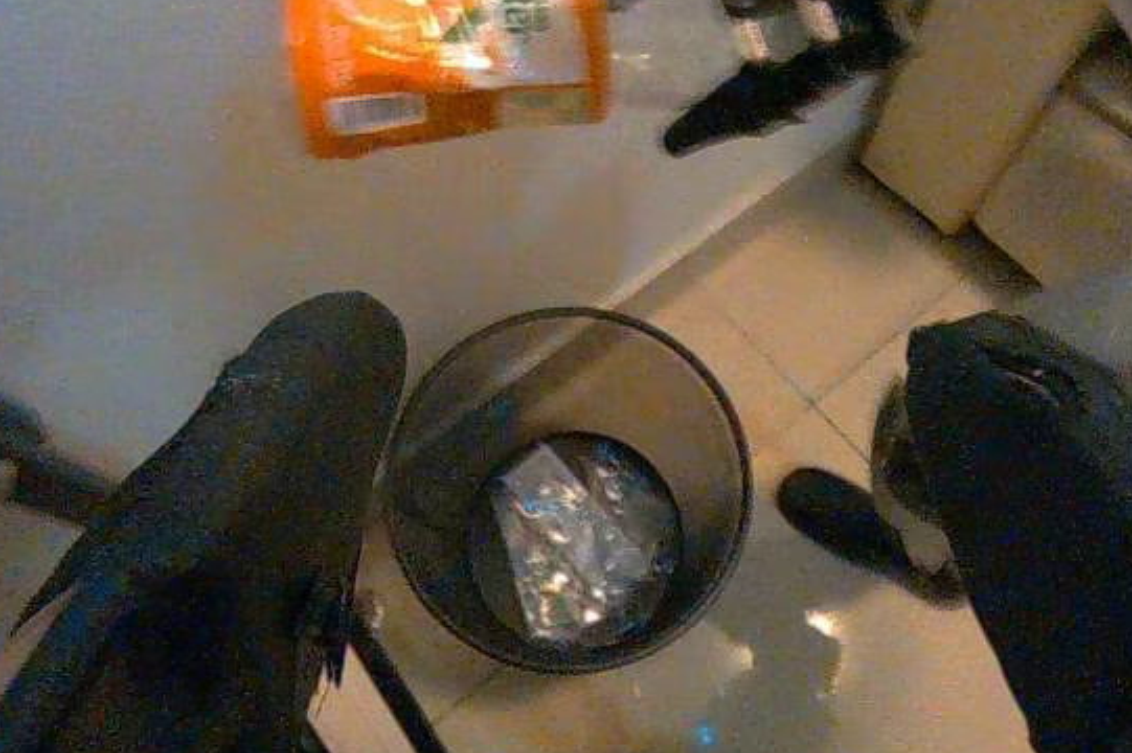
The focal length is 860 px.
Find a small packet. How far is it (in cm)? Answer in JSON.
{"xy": [402, 57], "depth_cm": 25.1}
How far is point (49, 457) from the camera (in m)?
0.339
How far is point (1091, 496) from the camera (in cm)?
6.9
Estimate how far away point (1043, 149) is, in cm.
81.3
